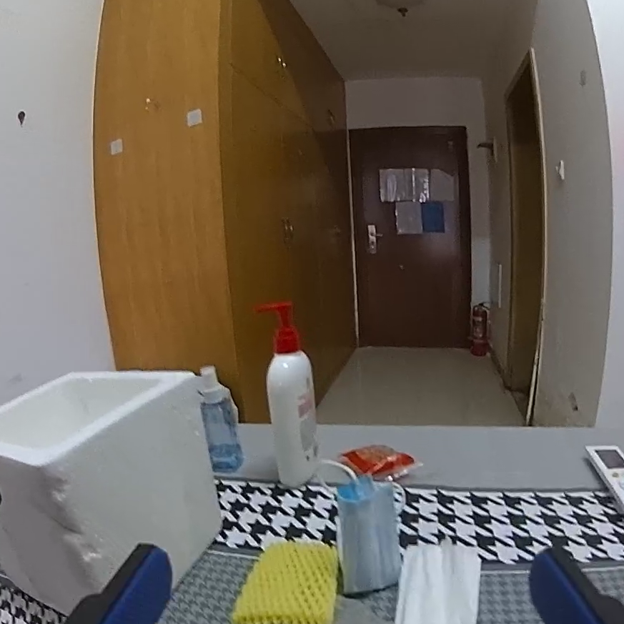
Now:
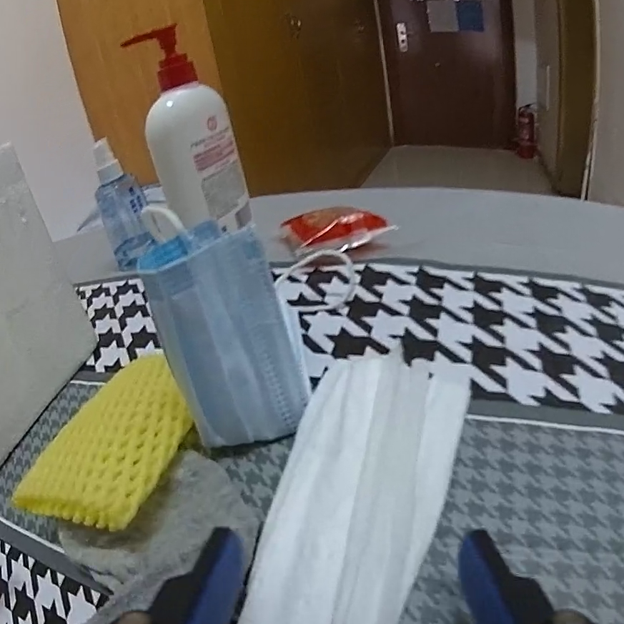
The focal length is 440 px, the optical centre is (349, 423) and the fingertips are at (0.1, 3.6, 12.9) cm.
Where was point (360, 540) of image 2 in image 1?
out of view
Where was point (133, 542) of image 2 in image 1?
out of view
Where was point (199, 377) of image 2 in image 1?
[359, 555]
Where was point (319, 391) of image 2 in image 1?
[406, 563]
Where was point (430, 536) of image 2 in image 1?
out of view
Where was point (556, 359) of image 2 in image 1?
[522, 539]
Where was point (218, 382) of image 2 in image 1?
[366, 558]
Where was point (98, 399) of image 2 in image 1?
[267, 563]
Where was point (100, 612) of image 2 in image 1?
out of view
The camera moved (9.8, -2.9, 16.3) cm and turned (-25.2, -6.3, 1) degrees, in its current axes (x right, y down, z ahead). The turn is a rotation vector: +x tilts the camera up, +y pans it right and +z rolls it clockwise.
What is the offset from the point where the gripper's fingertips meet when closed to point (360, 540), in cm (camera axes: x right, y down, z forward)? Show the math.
Same point in image 1: out of view, so can't triangulate
Depth by eye ≈ 13.0 cm
Right of the camera = (x - centre x) * depth / focal length = (360 - 349) * 13.0 / 440 = 0.3 cm
Down from the camera = (y - centre y) * depth / focal length = (540 - 423) * 13.0 / 440 = 3.5 cm
Offset = (right, down, depth) - fingertips = (0.3, 3.5, 13.0) - (0.1, 3.6, 12.9) = (0.2, -0.1, 0.1) cm
Between the fingers? yes
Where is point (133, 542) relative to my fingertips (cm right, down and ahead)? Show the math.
Same point in image 1: out of view, so can't triangulate
Depth by eye ≈ 15.2 cm
Right of the camera ≈ -8.4 cm
Down from the camera ≈ 4.6 cm
Offset = (right, down, depth) - fingertips = (-8.4, 4.6, 15.2) - (0.1, 3.6, 12.9) = (-8.5, 1.0, 2.3) cm
Between the fingers? no
